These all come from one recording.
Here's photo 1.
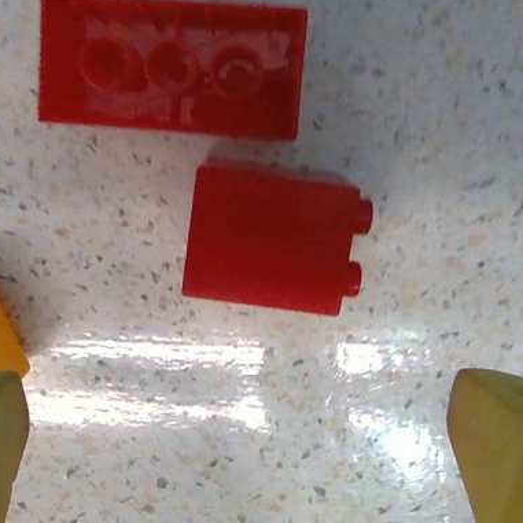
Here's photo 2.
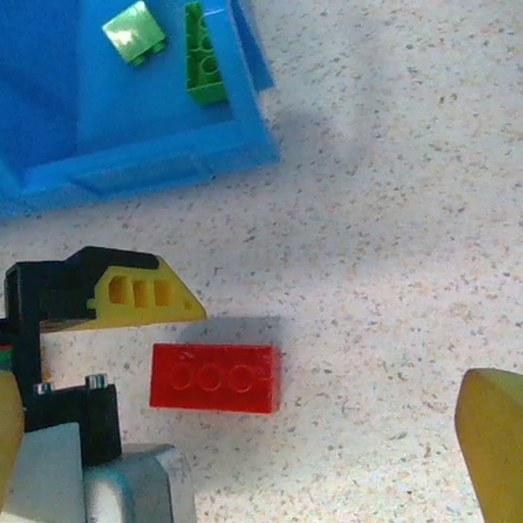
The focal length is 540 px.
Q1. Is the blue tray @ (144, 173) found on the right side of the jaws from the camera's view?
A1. No.

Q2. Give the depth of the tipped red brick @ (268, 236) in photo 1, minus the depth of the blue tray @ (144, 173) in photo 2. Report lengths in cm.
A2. -16.3

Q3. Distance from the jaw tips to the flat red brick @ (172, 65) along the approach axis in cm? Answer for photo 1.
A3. 6.3

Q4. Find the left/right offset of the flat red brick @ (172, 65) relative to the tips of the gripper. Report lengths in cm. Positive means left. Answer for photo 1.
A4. 1.5

